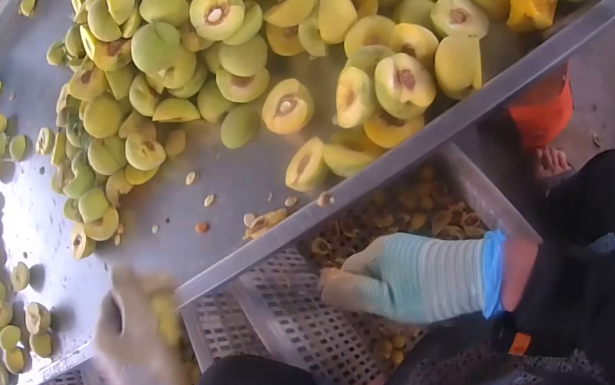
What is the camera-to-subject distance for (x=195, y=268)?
0.51m

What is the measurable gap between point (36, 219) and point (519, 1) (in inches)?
35.28

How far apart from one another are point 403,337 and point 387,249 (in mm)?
539

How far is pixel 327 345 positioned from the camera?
0.68 meters

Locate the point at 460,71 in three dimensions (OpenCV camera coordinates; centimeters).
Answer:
(13.6, -10.6, 34.0)

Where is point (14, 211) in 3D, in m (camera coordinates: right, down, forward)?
(-0.672, 0.047, 0.788)

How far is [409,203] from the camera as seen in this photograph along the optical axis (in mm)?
807

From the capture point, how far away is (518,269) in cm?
24.5

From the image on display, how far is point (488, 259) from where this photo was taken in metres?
0.26

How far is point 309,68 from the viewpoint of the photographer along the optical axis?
505 mm

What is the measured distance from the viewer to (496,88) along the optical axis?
0.33 m

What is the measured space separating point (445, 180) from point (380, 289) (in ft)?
1.76

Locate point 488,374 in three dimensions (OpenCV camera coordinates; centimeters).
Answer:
(21.5, 21.3, 42.3)

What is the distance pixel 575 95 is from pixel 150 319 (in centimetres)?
86.6

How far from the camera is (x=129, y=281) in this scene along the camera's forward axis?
0.32 meters

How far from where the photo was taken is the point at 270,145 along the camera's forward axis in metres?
0.49
